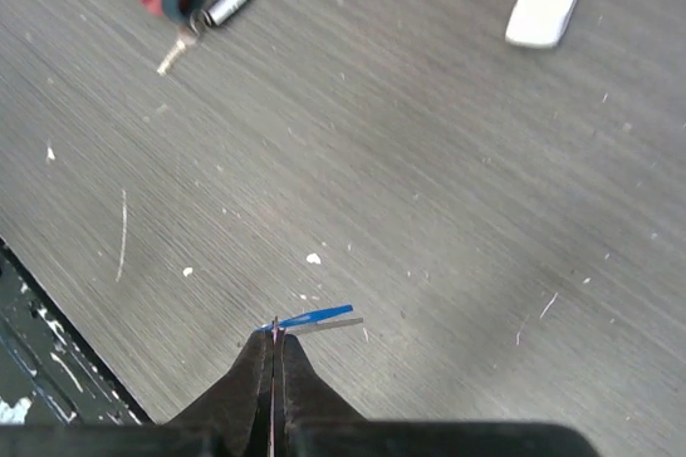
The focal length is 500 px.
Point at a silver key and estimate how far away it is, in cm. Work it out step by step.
Pixel: (189, 38)
Endpoints: (159, 65), (194, 30)
Size in pixels = sqrt((194 - 159)^2 + (65 - 30)^2) = 49 px
Actual size ≈ 4.0 cm
Depth = focal length * actual size / size in pixels = 500 * 4.0 / 49 = 40.8 cm
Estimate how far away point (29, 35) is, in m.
0.47
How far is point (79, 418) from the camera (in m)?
0.44
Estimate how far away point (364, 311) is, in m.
0.34
